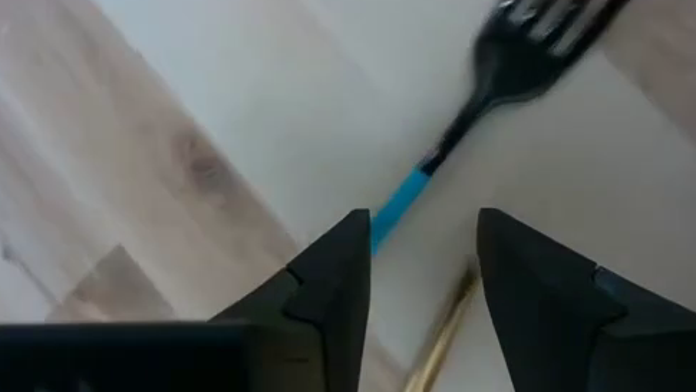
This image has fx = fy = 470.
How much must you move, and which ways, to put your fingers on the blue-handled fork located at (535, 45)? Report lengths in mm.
right 26 millimeters, then up 41 millimeters, then forward 13 millimeters
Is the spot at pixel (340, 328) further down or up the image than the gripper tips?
down
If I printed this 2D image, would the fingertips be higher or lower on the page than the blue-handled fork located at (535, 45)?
lower
